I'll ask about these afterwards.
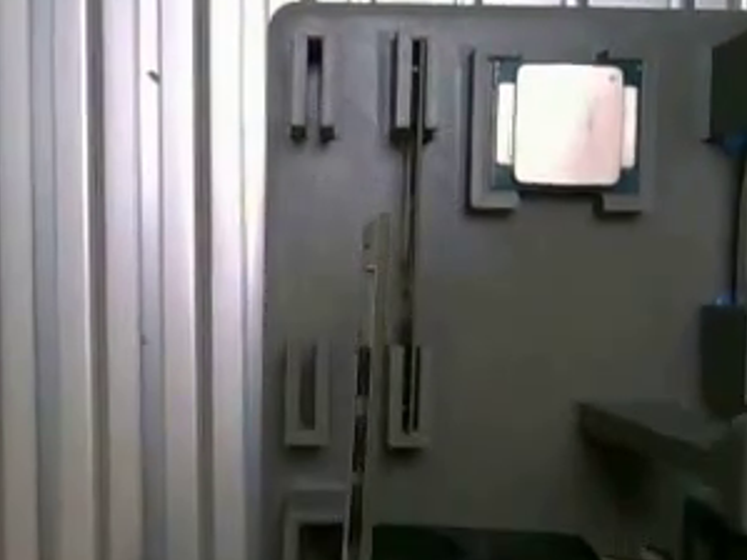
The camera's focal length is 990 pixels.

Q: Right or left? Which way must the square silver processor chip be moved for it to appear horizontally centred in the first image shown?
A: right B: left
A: B
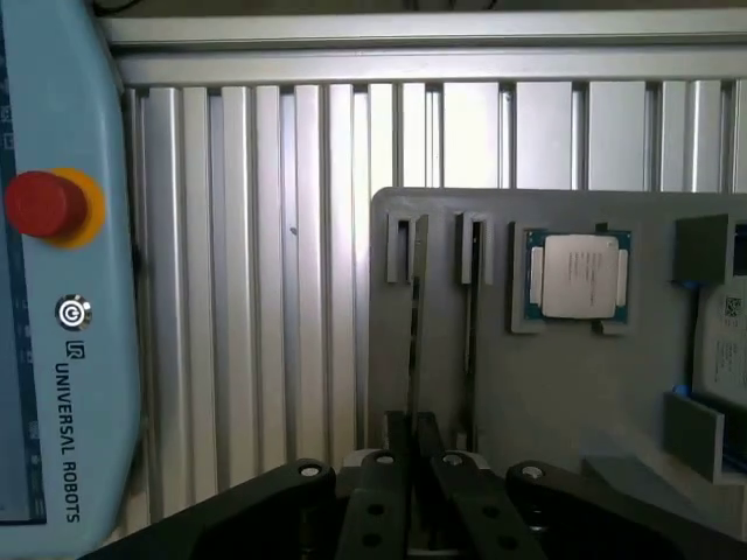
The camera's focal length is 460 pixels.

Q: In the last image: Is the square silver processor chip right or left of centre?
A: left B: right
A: B
